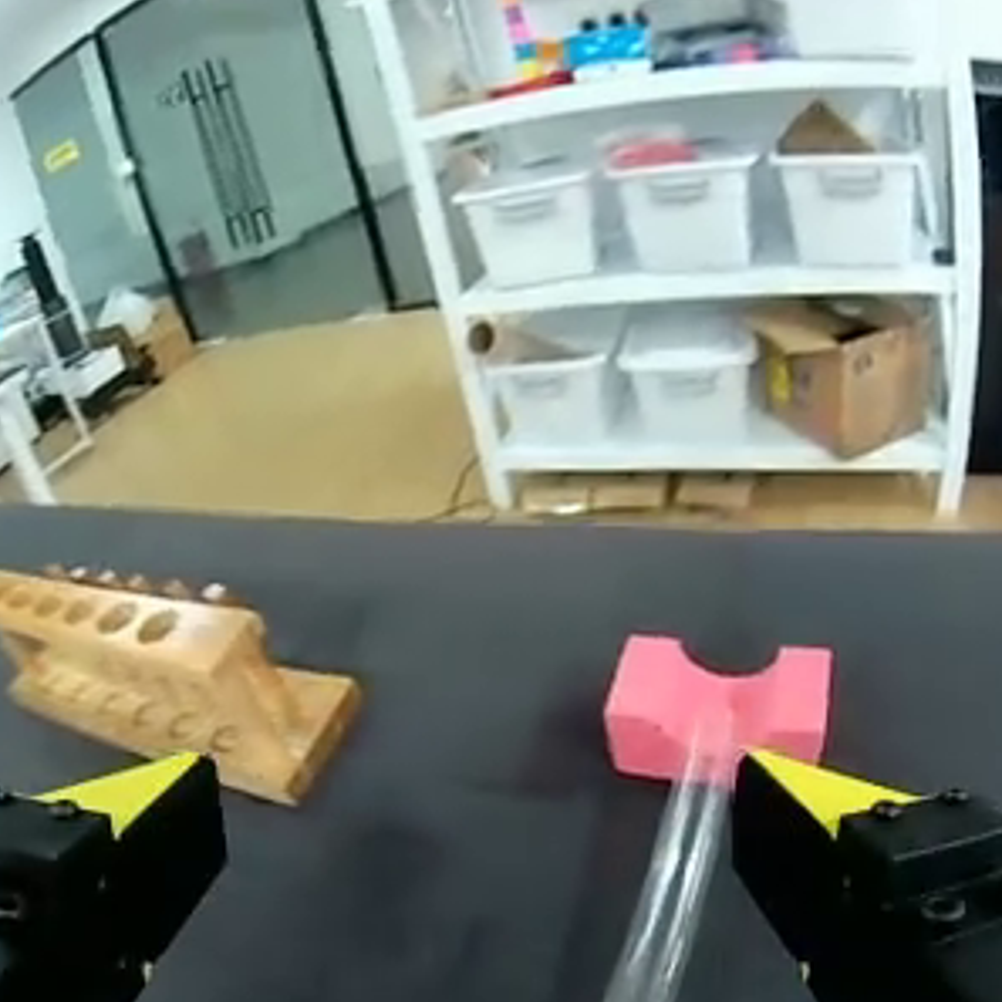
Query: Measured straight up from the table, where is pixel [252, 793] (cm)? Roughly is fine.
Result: Approx. 0cm
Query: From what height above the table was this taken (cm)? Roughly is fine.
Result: Approx. 24cm
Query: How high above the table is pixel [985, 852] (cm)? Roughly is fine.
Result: Approx. 16cm
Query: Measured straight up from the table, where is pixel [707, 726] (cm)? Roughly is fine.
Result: Approx. 3cm
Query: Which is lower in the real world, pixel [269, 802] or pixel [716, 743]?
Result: Pixel [269, 802]
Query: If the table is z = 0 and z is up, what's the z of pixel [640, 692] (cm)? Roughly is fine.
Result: Approx. 4cm
